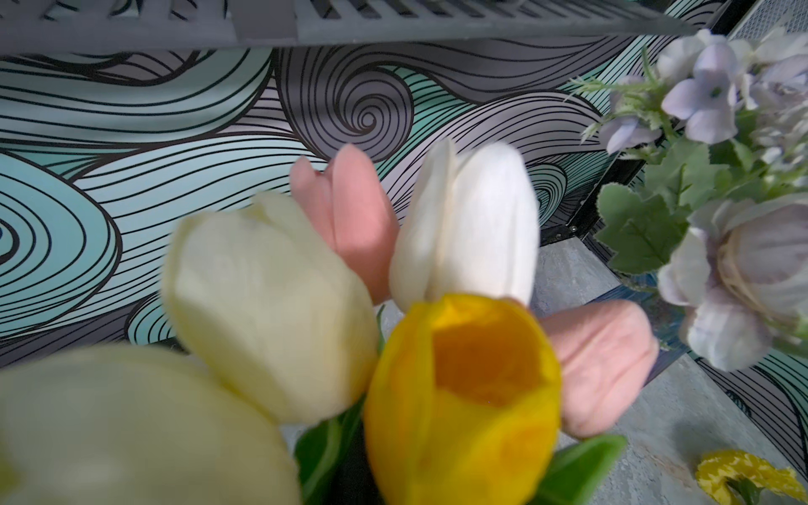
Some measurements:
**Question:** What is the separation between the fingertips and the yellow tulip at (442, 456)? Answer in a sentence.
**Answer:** From the end effector fingertips to the yellow tulip at (442, 456) it is 4.7 centimeters.

